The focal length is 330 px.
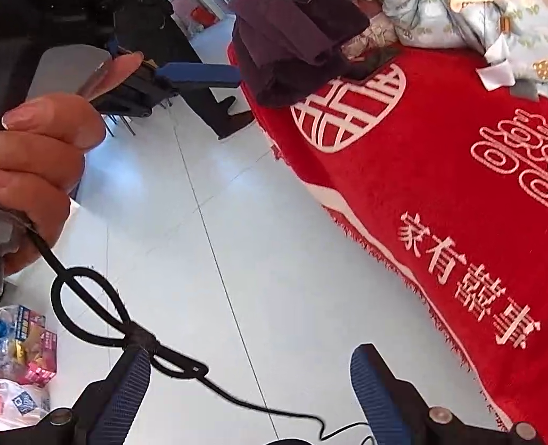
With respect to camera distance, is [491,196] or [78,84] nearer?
[78,84]

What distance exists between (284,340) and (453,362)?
1.648 feet

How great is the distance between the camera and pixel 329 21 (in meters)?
0.575

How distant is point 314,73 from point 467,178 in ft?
1.370

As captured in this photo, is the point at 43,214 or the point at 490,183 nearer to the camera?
the point at 43,214

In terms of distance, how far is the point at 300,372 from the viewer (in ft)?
2.845

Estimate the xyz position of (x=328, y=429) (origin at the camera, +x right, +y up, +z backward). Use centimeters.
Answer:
(15.3, -53.1, -72.7)

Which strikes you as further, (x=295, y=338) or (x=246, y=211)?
(x=246, y=211)

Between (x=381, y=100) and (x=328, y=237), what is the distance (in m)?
0.571

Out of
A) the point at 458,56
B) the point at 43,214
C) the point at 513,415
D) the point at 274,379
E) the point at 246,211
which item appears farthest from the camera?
the point at 246,211

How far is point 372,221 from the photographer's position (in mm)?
594

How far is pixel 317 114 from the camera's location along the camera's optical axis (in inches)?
28.07

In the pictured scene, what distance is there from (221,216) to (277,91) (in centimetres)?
79.4

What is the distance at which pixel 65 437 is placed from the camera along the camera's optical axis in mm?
58

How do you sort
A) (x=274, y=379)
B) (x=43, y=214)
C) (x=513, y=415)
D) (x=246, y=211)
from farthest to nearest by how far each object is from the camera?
(x=246, y=211) → (x=274, y=379) → (x=513, y=415) → (x=43, y=214)

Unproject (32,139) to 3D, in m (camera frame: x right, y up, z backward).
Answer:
(-0.092, 0.036, -0.100)

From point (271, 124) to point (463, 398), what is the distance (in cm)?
83.4

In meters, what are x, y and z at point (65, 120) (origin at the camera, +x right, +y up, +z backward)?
(-0.081, 0.044, -0.108)

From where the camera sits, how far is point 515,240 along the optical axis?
0.341 metres

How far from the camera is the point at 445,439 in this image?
0.205 ft

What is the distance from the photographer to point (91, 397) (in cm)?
7.5

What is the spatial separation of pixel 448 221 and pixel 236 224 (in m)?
1.026

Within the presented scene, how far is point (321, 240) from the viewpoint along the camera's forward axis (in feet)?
3.593
